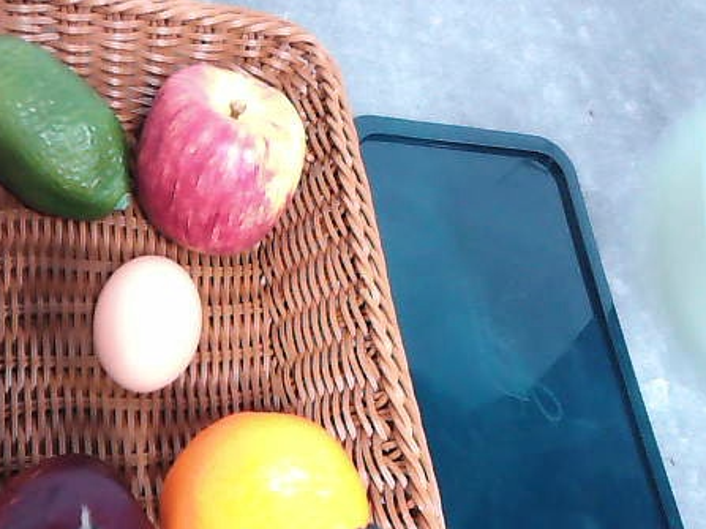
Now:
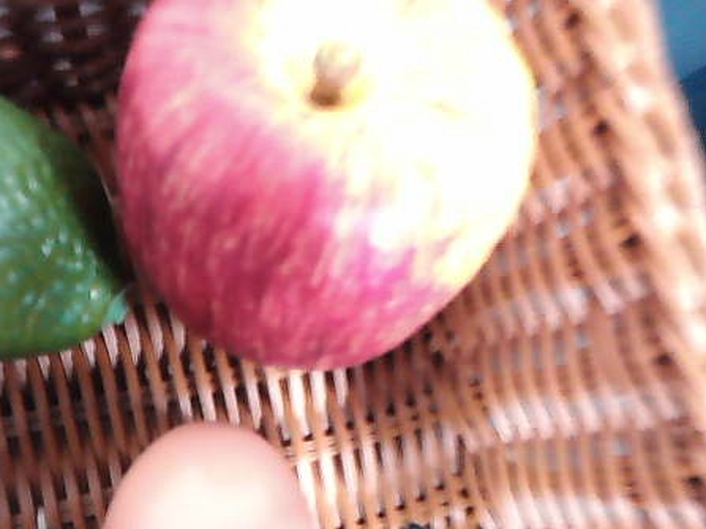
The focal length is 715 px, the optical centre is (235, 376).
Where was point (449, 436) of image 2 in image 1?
[267, 319]
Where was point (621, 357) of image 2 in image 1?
[339, 261]
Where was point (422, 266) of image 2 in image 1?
[261, 179]
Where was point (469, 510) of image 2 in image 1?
[273, 356]
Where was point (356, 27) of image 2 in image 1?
[247, 97]
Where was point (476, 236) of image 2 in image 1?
[282, 179]
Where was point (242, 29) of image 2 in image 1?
[207, 86]
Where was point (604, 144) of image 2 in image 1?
[337, 177]
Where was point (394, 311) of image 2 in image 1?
[248, 198]
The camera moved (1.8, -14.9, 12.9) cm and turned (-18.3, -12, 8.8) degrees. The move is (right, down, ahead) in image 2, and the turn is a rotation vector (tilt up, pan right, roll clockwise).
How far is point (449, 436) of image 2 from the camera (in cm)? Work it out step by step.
Same point in image 1: (267, 319)
Lens distortion: small
With the camera's turn undone = (267, 319) rotated by (18.3, 12, -8.8) degrees = (401, 51)
Disparity in y = 51 - 436 = -385 px
Pixels from centre = 51 - 376 = -325 px
Depth = (focal length * move down - pixels from centre * move ahead) / disparity = (715 * (-14.9) - (-325) * 12.9) / (-385) = (-10653.5 - (-4192.5)) / (-385) = -6461 / (-385) = 16.8 cm
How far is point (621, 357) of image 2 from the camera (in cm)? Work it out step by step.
Same point in image 1: (339, 261)
Lens distortion: small
With the camera's turn undone = (339, 261) rotated by (18.3, 12, -8.8) degrees = (480, -41)
Disparity in y = -41 - 357 = -398 px
Pixels from centre = -41 - 376 = -417 px
Depth = (focal length * move down - pixels from centre * move ahead) / disparity = (715 * (-14.9) - (-417) * 12.9) / (-398) = (-10653.5 - (-5379.3)) / (-398) = -5274.2 / (-398) = 13.3 cm
